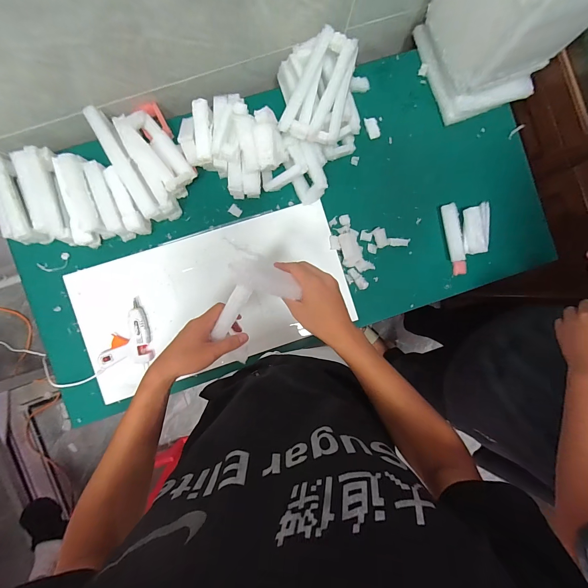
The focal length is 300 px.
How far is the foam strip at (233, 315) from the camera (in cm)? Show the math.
Edge pixels: (245, 286), (214, 340)
Real size: about 9.3 cm
Size in the image = sqrt((245 - 214)^2 + (340 - 286)^2) = 62 px
Distance from the camera = focal length * real size / size in the image = 300 * 9.3 / 62 = 45.0 cm
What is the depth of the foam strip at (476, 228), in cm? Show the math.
Edge pixels: (481, 202), (482, 253)
Real size: about 12.1 cm
Size in the image = sqrt((482 - 481)^2 + (253 - 202)^2) = 51 px
Distance from the camera = focal length * real size / size in the image = 300 * 12.1 / 51 = 71.2 cm
